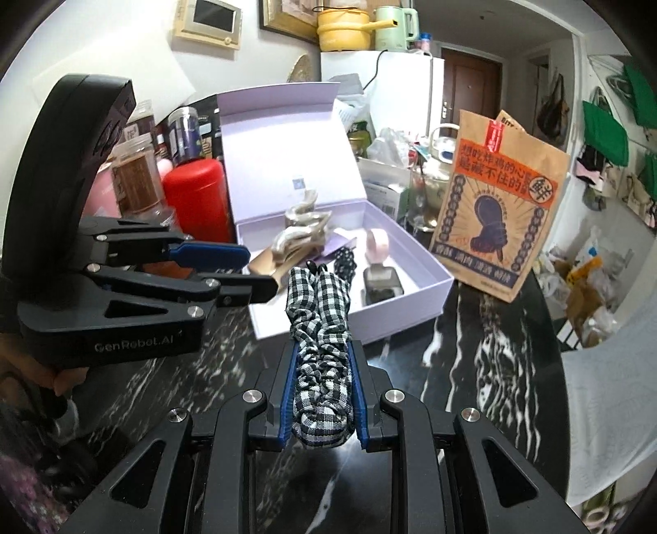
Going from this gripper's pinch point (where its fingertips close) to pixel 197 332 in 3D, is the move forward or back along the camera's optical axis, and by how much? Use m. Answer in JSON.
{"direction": "back", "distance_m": 0.042}

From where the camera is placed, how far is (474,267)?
0.310m

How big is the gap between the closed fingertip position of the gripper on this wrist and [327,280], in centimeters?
3.7

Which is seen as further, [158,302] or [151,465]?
[158,302]

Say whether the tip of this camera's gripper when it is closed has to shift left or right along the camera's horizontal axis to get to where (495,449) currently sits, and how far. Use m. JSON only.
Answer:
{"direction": "right", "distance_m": 0.048}

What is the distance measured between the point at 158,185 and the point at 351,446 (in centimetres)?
38.4

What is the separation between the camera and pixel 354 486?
0.513 ft

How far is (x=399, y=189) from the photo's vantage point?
42.2cm

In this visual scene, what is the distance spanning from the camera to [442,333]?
27.3 cm

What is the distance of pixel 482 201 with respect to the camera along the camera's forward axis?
0.858 feet

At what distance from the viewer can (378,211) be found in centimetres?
38.3

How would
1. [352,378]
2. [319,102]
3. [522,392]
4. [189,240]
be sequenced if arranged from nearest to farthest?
1. [352,378]
2. [189,240]
3. [522,392]
4. [319,102]

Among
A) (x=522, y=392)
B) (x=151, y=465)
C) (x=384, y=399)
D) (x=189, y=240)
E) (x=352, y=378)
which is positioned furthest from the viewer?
(x=522, y=392)

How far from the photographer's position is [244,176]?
36.5 centimetres

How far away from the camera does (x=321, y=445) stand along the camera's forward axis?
0.080 m

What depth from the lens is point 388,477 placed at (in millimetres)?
160

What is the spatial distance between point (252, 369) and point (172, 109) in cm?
51.1

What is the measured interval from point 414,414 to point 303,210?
0.955ft

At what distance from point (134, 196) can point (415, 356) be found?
40.3 cm

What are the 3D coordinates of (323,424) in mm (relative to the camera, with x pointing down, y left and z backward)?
(52, 0, -81)

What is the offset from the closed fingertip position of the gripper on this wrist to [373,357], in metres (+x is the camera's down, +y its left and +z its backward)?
(0.044, -0.052, -0.126)

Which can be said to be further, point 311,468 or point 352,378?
point 311,468

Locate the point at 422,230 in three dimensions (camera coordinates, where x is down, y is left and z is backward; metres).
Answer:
(-0.095, -0.187, -0.447)

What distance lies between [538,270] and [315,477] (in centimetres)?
54.5

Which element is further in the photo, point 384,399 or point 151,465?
point 384,399

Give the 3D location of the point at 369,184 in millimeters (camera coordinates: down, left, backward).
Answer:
(-181, -86, -447)

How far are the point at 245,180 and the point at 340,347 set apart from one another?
0.343m
